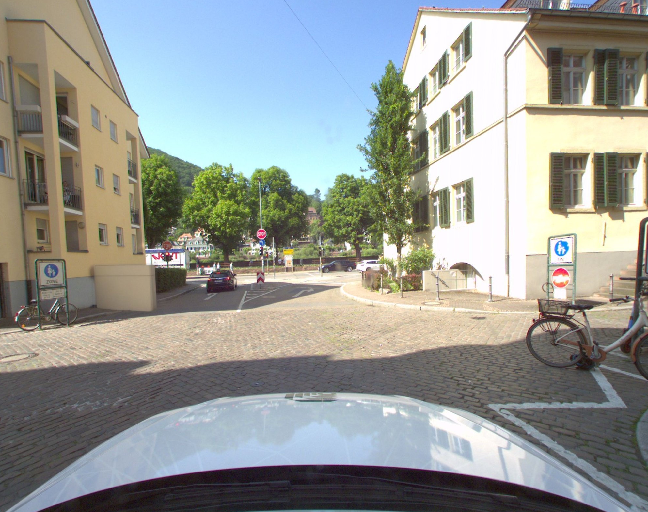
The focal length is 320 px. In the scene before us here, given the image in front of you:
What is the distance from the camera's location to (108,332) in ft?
25.8

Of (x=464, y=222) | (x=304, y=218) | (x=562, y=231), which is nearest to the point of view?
(x=562, y=231)

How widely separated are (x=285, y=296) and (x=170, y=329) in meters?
8.03

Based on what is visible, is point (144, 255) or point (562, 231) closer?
point (562, 231)

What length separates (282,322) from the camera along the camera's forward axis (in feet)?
27.9

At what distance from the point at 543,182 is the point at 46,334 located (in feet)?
52.0

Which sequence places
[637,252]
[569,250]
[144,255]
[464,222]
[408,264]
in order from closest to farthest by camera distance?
1. [637,252]
2. [569,250]
3. [464,222]
4. [408,264]
5. [144,255]

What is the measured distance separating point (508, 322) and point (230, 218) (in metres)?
39.8

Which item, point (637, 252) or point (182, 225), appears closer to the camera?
point (637, 252)

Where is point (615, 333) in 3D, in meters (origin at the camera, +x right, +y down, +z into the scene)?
(3.87, 1.04, 4.42)

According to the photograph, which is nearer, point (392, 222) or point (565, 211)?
point (565, 211)

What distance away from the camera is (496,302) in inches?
415

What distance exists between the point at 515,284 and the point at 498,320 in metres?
4.14

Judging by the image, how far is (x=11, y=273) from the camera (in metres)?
11.1

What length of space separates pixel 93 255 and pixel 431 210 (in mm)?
16852

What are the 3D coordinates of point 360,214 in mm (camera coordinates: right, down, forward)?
(5466, -6413, 50370)

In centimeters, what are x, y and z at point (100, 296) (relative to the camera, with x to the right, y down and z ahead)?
(-1054, 189, 1418)

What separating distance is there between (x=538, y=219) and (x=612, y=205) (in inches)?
116

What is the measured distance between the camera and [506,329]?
712 cm

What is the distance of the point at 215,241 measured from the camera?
160 ft

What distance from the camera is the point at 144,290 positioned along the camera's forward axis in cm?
1920

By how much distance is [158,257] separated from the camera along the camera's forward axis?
3612 centimetres

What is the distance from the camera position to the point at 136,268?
1838 centimetres
